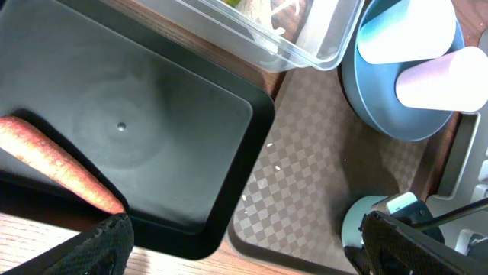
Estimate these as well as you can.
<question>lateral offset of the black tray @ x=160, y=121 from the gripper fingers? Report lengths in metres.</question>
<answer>0.090 metres left</answer>
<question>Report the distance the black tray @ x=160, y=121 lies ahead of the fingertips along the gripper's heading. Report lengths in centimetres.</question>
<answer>17.2 centimetres</answer>
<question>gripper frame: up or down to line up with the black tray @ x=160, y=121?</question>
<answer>down</answer>
